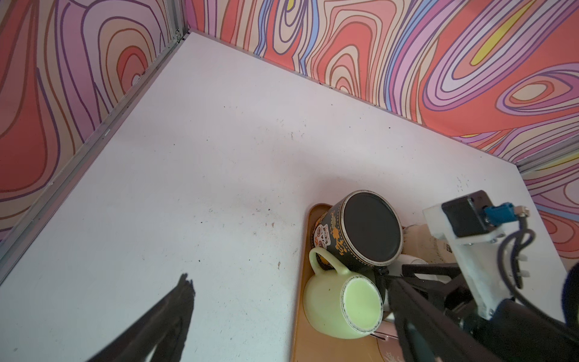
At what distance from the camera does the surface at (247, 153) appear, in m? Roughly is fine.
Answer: 0.41 m
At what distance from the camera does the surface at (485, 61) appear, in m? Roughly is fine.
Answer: 0.51 m
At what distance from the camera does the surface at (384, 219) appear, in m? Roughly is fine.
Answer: 0.30 m
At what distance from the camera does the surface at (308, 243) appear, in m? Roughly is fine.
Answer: 0.36 m
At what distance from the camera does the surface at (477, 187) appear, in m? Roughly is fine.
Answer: 0.58 m
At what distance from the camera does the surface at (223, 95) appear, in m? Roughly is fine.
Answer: 0.46 m
